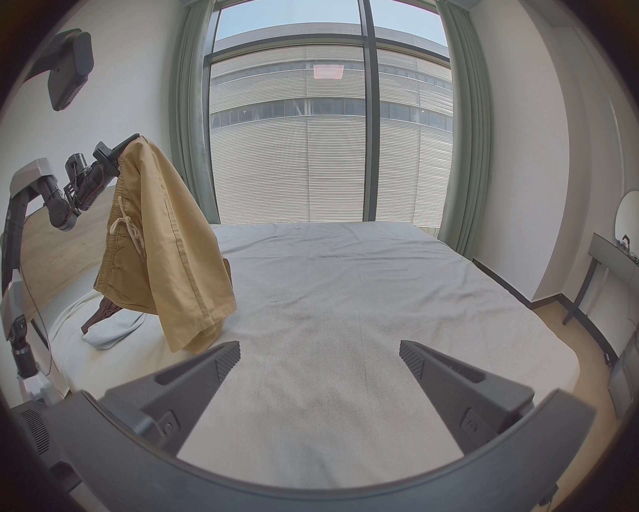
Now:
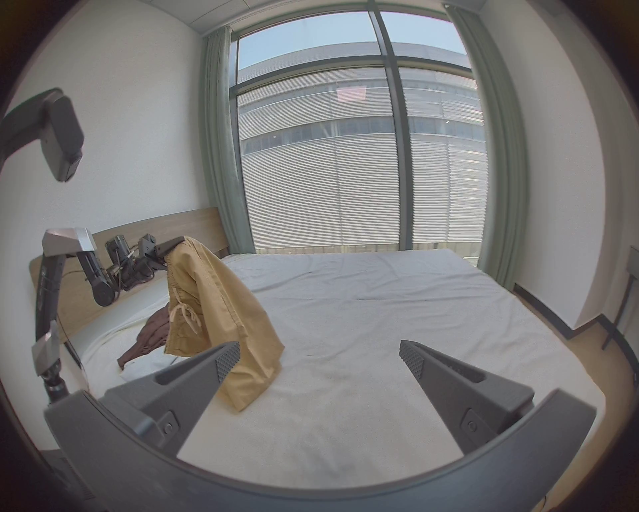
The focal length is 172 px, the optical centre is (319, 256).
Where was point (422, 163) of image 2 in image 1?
[391, 149]
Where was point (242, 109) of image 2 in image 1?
[214, 81]
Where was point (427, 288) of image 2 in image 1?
[387, 253]
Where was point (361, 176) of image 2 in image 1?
[329, 153]
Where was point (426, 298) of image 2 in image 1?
[385, 260]
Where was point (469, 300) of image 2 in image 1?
[425, 263]
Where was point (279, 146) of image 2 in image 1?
[249, 122]
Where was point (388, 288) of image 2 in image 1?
[350, 251]
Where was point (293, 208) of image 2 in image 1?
[261, 182]
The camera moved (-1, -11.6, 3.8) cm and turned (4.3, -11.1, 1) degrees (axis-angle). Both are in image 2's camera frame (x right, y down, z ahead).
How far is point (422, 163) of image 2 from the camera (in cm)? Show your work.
Same point in image 1: (391, 149)
Lens distortion: too large to triangulate
Estimated depth ≈ 110.5 cm
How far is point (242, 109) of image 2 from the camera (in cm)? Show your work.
Same point in image 1: (214, 81)
Lens distortion: too large to triangulate
Estimated depth ≈ 128.3 cm
